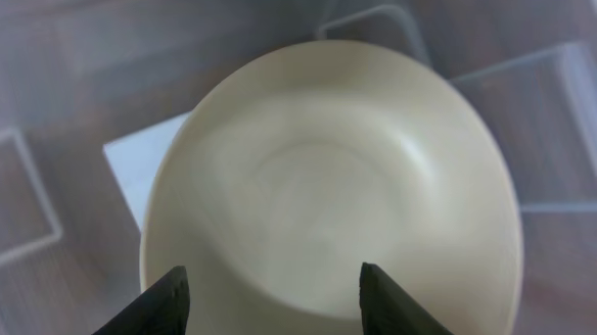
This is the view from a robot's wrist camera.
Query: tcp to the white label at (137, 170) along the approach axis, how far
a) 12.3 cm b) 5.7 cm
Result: a
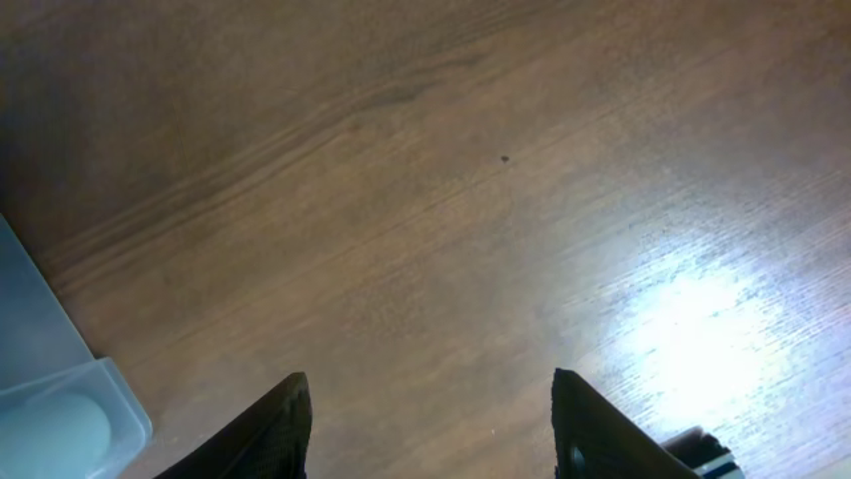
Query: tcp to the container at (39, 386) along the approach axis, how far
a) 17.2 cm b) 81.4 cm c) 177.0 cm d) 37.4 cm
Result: a
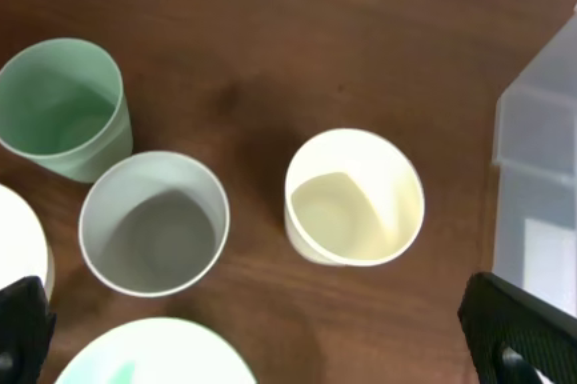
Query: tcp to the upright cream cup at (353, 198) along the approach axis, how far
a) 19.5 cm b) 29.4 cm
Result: a
